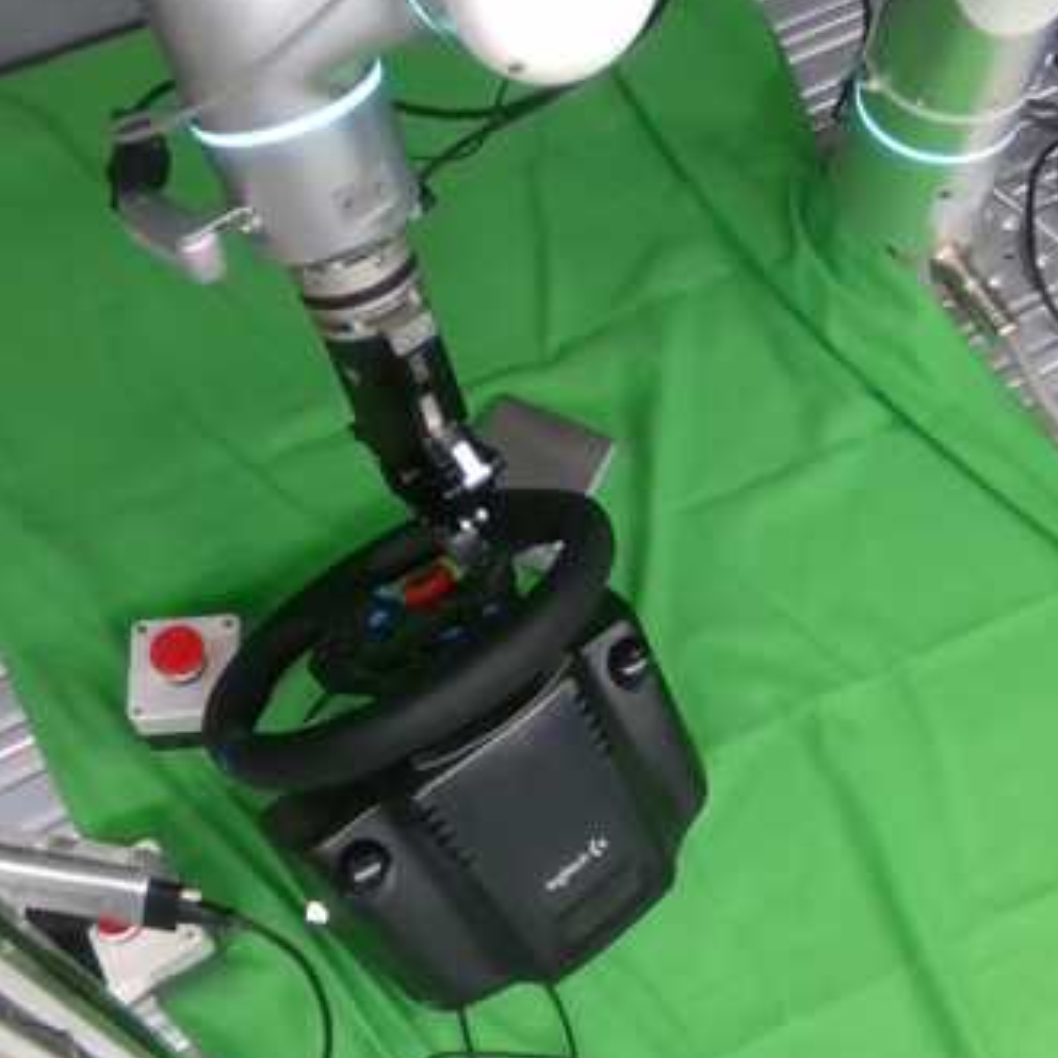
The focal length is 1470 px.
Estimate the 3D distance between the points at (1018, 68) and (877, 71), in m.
0.099
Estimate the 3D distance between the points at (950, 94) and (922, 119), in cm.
3.3
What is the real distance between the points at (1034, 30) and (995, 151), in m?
0.126
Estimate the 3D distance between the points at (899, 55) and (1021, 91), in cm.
9.1
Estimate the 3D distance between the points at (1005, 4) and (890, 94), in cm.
12.1
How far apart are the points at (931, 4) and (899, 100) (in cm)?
8.6
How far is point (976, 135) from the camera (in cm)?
105.3
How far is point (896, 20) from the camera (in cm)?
100.7
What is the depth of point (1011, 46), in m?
0.978
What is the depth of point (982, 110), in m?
1.029
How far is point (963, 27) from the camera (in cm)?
96.4
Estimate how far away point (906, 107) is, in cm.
104.3
